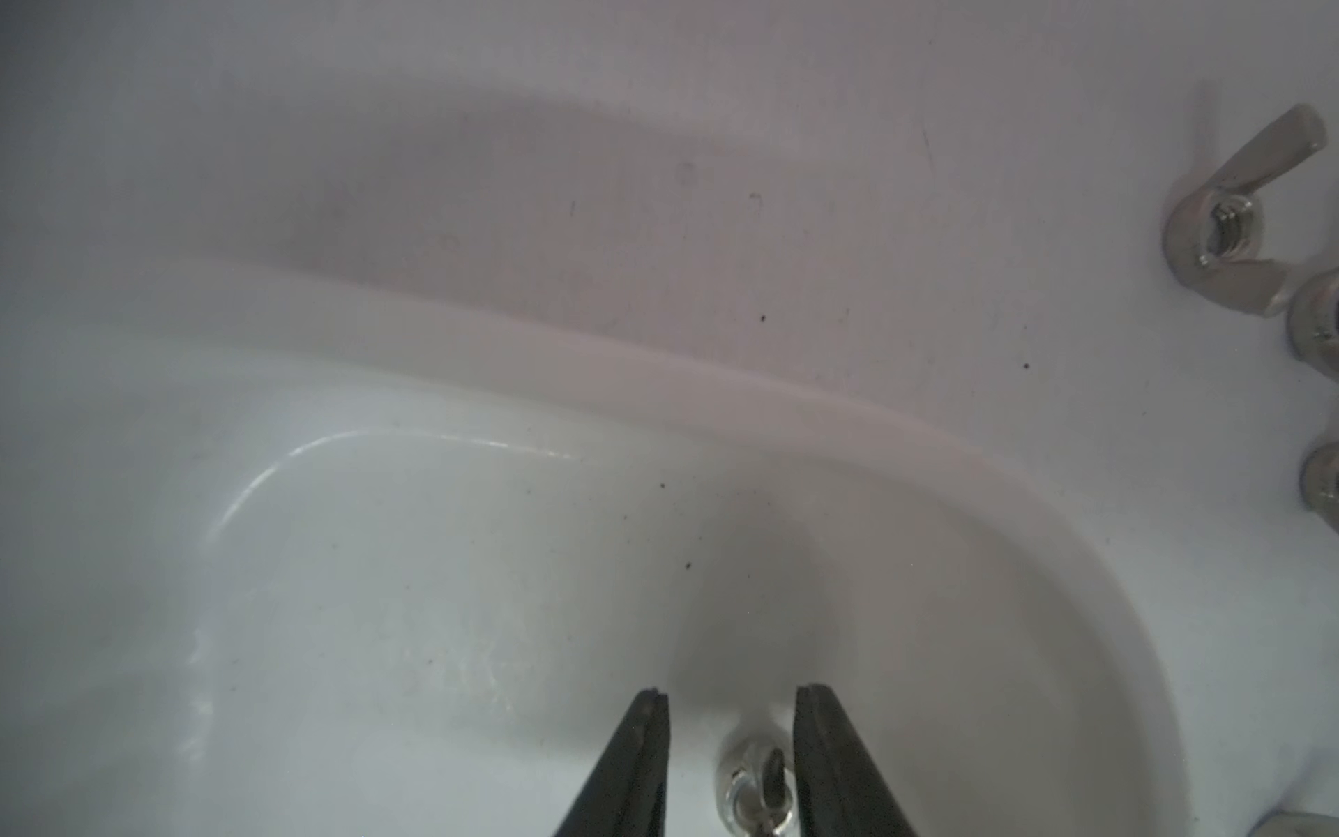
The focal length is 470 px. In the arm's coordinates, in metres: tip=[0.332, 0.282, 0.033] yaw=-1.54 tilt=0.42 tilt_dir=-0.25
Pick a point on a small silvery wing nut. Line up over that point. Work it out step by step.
Small silvery wing nut: at (753, 792)
Spot straight below the gripper: (705, 681)
Error right in the picture: about 0.011 m
Error up in the picture: about -0.023 m
Picture right, in the arm's axes = (cos(yaw), sin(yaw)) = (cos(-1.54), sin(-1.54)) = (0.031, -1.000)
Picture up, in the arm's axes = (-sin(yaw), cos(yaw)) = (1.000, 0.031)
Move = error right * picture right + error up * picture up = 0.011 * (0.031, -1.000) + (-0.023) * (1.000, 0.031) = (-0.023, -0.012) m
Target = tip + move = (0.332, 0.282) + (-0.023, -0.012) = (0.309, 0.270) m
Distance to move = sqrt((-0.023)^2 + (-0.012)^2) = 0.026 m
Already lined up (within 0.02 m)? 0.026 >= 0.02, so no
